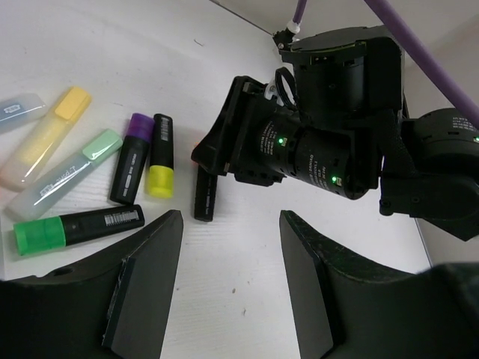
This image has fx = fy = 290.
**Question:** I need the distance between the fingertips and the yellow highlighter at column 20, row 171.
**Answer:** roughly 8.1 inches

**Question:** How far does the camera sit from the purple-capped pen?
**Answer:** roughly 12.2 inches

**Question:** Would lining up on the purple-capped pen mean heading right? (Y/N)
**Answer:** N

